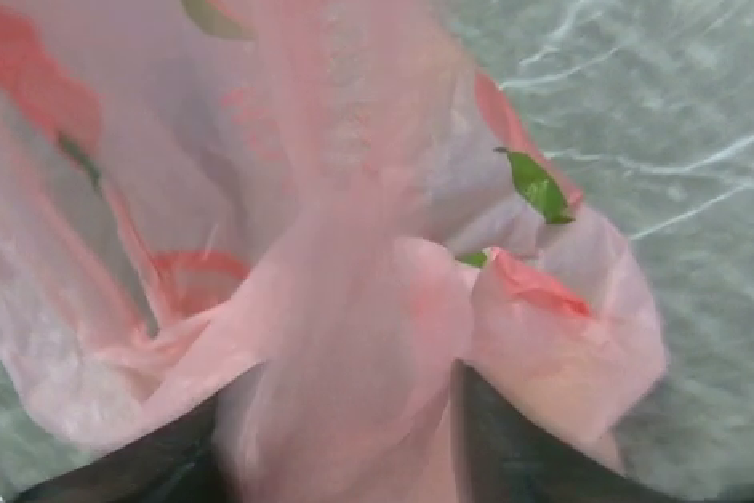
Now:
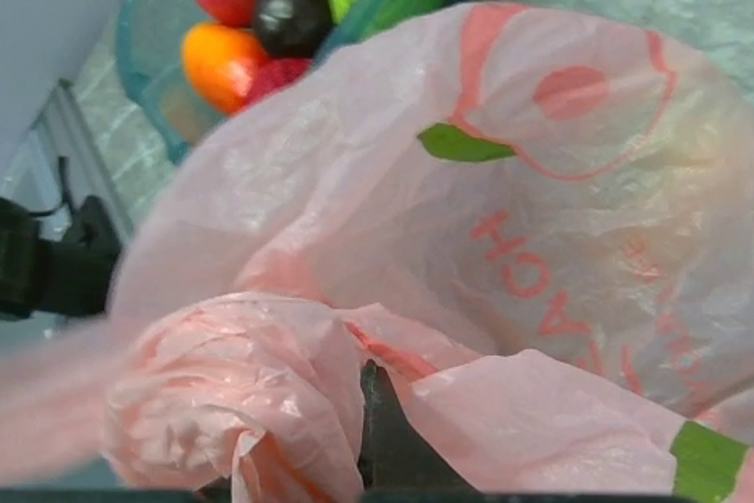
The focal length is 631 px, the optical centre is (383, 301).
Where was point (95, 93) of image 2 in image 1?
out of view
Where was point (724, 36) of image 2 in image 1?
[454, 28]
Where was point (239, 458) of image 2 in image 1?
moved
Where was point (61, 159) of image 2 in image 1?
out of view
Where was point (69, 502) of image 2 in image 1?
on the gripper
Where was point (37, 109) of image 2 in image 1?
out of view
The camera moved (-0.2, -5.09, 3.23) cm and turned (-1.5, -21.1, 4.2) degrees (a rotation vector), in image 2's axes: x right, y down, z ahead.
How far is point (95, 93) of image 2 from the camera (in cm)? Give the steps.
Same point in image 1: out of view, so can't triangulate
Depth by eye ≈ 66.1 cm
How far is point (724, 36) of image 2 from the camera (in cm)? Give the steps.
Same point in image 1: (454, 28)
Lens distortion: small
Corrected for the turn = (454, 28) rotated by (1.5, 21.1, -4.2) degrees = (689, -39)
Shift in y = -39 - 36 = -75 px
Pixels from centre = -39 - 301 = -340 px
Depth = (focal length * move down - pixels from centre * move ahead) / shift = (631 * (-5.09) - (-340) * 3.23) / (-75) = (-3211.79 - (-1098.2)) / (-75) = -2113.59 / (-75) = 28.2 cm
